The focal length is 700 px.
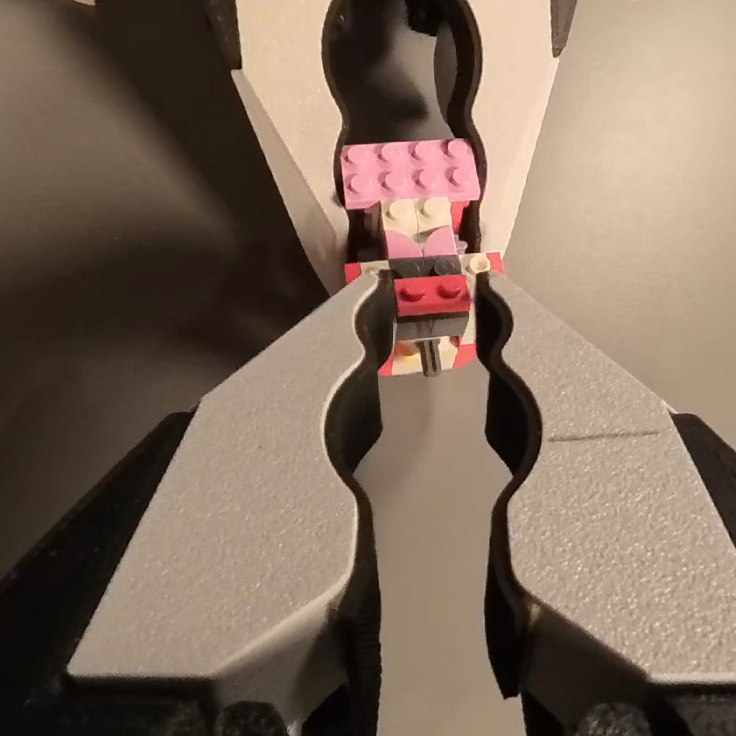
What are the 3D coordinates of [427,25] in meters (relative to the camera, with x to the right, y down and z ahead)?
(0.018, -0.099, 0.199)

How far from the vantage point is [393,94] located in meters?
0.225

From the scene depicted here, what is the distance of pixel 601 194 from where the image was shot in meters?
0.216

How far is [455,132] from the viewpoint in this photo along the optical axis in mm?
178

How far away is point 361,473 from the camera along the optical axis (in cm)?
18.6

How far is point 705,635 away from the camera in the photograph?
0.065m

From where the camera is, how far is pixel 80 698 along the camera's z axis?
2.64 inches

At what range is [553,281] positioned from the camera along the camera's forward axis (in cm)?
20.5

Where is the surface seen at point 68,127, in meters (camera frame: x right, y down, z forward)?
(-0.087, -0.072, 0.217)

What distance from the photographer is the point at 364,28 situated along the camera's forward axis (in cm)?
23.3

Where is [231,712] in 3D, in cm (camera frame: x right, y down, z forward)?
(-1.1, 2.9, 6.4)

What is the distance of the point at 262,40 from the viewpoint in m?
0.158
